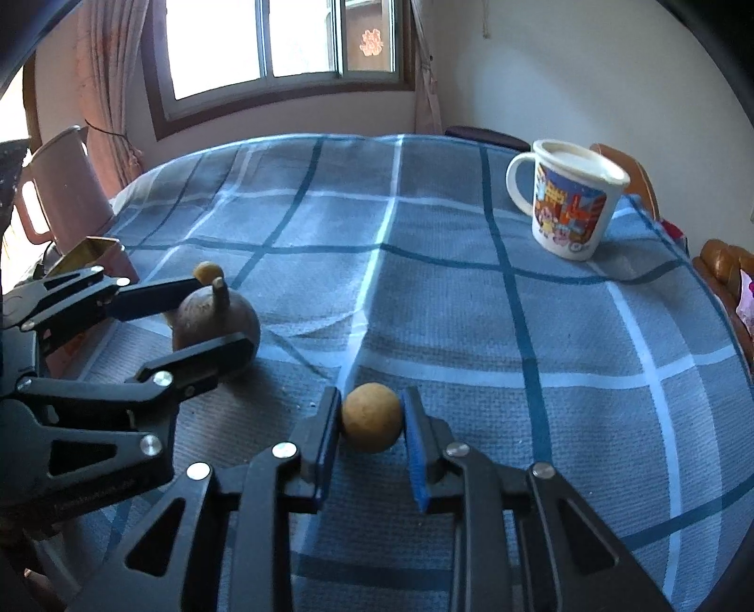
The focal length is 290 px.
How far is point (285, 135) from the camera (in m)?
0.343
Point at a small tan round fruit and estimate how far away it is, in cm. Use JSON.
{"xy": [372, 417], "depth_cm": 10.3}
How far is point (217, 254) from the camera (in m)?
0.234
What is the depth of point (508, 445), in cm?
11.9
